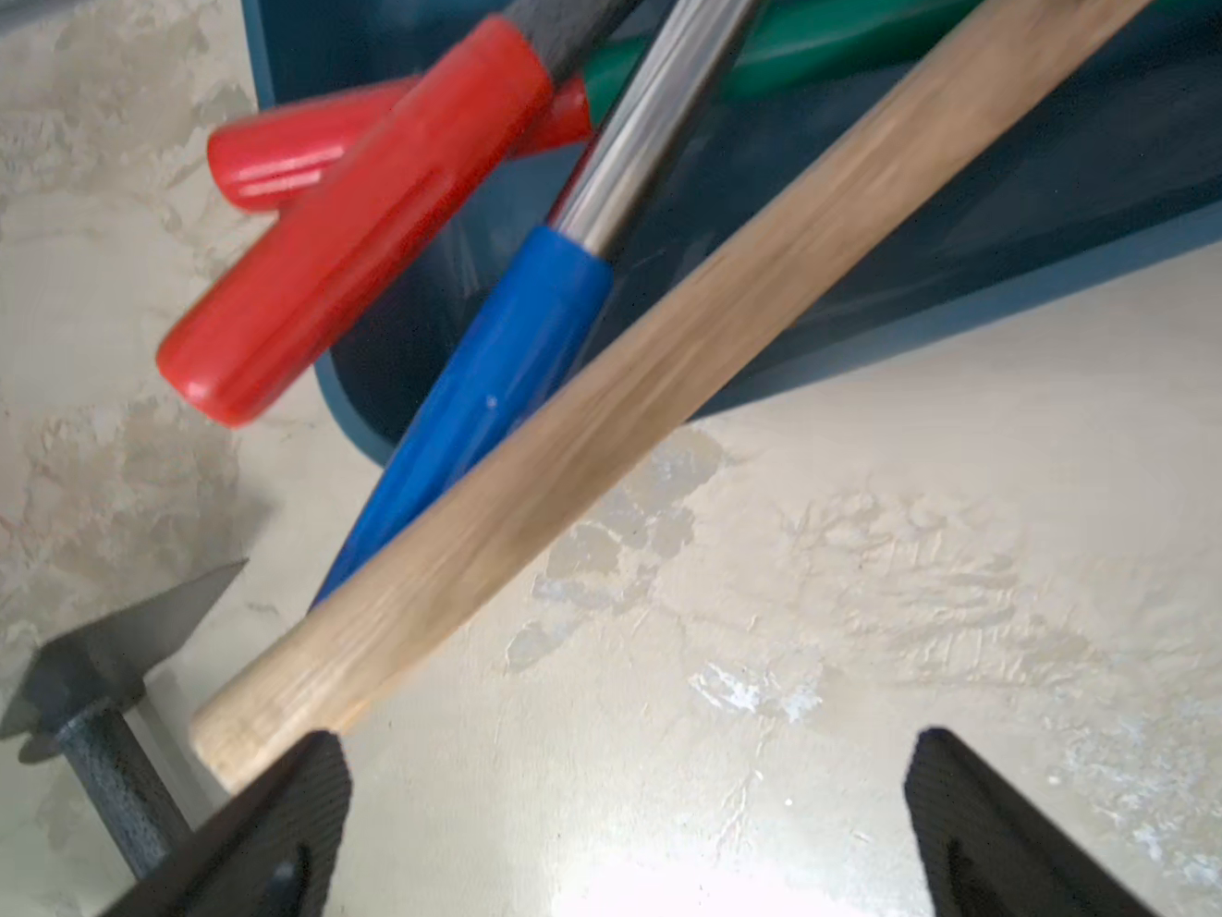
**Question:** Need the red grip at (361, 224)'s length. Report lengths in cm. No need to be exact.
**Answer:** Looks like 11 cm.

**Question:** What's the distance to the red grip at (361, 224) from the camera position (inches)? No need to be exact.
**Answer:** Approximately 6 in.

